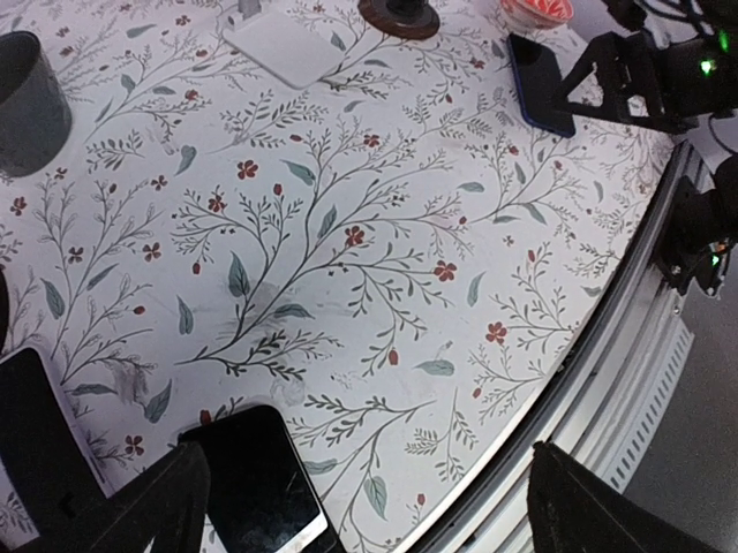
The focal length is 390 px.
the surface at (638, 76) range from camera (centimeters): 20.9
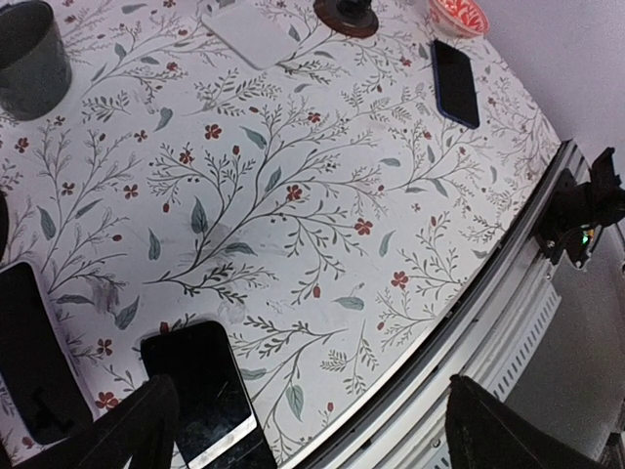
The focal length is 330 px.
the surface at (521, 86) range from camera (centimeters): 49.2
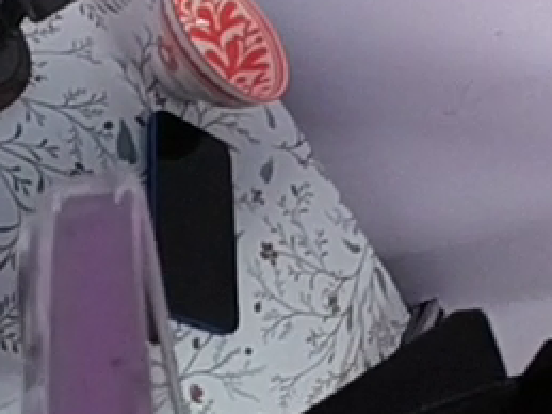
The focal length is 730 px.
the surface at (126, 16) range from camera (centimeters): 51.2
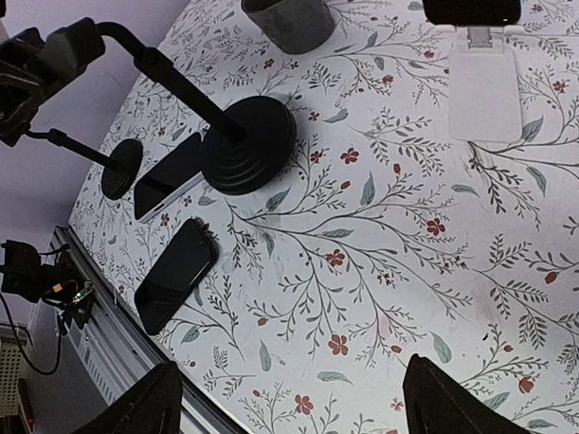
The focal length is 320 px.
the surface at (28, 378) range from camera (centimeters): 55.4
